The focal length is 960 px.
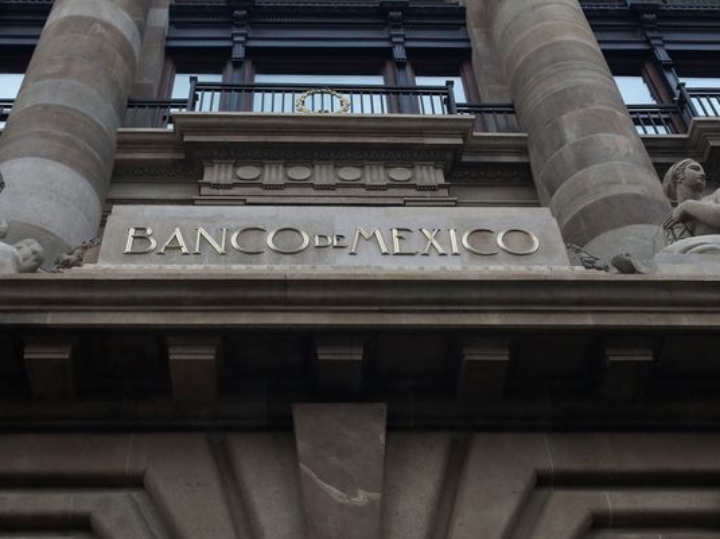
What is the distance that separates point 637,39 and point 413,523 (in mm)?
14566

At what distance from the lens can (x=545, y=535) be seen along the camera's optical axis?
8439 mm

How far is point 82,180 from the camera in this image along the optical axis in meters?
13.0

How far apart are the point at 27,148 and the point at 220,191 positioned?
2.96 m

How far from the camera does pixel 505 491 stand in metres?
8.69

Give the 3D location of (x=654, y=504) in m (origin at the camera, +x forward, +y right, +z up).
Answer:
(8.72, 2.66, -2.13)

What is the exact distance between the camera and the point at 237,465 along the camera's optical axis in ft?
28.8

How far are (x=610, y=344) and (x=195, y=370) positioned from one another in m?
3.84

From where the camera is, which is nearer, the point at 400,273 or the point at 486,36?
the point at 400,273

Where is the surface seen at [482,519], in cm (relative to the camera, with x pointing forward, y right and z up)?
(849, 108, -221)

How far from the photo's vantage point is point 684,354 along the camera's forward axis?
29.9 feet

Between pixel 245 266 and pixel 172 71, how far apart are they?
10.0 m

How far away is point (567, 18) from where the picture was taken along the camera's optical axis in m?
17.0

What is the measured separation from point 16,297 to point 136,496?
2105mm

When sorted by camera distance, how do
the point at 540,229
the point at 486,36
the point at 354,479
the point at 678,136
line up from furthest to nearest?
the point at 486,36
the point at 678,136
the point at 540,229
the point at 354,479

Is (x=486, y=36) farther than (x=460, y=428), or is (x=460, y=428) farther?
(x=486, y=36)

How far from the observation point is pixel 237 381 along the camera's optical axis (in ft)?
30.1

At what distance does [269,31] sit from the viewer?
19.8 metres

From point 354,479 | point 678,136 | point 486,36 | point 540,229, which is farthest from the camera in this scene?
point 486,36

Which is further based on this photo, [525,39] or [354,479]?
[525,39]

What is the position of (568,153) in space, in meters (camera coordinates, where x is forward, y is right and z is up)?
(14.17, 3.03, 1.68)

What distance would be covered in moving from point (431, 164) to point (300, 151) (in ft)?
6.87

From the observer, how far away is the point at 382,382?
927cm
